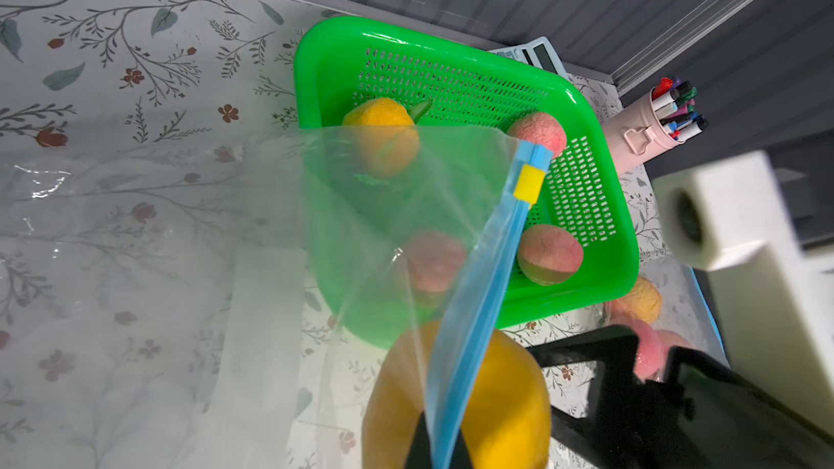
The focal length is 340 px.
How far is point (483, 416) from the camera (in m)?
0.090
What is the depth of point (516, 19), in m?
0.544
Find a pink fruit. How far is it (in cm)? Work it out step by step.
Pixel: (549, 251)
Edge pixels: (541, 285), (558, 227)
Span in the image = √((558 - 541)² + (285 - 227)²) = 60 px
True span ≈ 6.4 cm
Distance from the camera = focal length × true span / span in the image = 340 × 6.4 / 60 = 36.3 cm
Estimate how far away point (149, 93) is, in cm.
28.7
